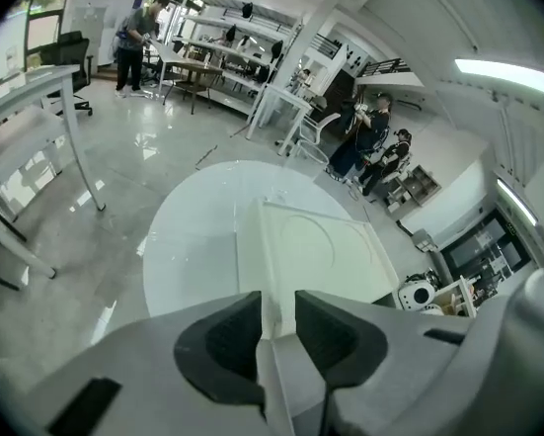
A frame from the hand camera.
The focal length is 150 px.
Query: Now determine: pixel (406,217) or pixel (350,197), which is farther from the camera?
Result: Pixel (406,217)
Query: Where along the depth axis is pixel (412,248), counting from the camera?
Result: 2.62 m
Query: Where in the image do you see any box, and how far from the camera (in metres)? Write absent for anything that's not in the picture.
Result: (307,248), 0.19 m
